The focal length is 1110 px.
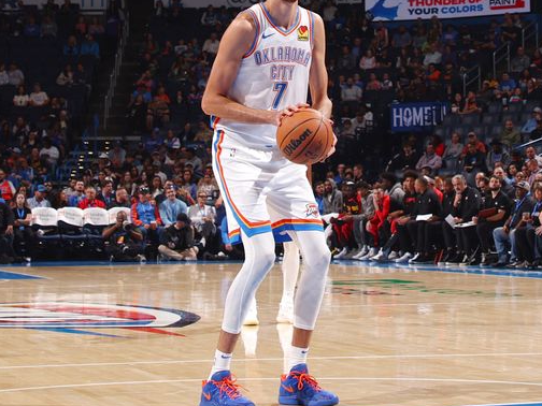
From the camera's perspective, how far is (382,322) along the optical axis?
9.26m

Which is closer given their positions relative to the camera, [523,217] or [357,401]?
[357,401]

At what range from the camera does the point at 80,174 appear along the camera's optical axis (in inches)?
1063

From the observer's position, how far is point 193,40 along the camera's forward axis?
3187 centimetres

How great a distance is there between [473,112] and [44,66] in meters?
12.0

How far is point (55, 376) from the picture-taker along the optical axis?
624 centimetres

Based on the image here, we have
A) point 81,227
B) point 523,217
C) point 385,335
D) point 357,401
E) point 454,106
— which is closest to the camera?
point 357,401

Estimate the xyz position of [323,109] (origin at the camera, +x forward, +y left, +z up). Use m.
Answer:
(5.71, -0.27, 0.48)

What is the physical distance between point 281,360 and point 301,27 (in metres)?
2.29

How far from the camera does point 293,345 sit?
219 inches

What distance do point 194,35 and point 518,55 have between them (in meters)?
9.43

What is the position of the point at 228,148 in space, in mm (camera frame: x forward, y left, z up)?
(5689, 217, 277)

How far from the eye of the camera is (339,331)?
859cm

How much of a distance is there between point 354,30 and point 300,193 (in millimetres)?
26381

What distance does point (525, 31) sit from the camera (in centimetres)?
2961

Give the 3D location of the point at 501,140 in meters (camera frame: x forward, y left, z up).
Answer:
(23.99, -4.99, 1.36)

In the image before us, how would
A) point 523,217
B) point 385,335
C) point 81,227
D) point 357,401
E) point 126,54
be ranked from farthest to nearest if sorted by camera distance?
point 126,54 > point 81,227 > point 523,217 > point 385,335 > point 357,401

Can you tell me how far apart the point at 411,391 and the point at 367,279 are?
376 inches

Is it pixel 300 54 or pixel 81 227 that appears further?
pixel 81 227

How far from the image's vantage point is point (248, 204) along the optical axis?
18.1 feet

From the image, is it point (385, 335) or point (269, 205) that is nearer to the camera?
point (269, 205)

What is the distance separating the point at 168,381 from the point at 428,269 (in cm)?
1244

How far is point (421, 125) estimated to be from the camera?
87.1ft
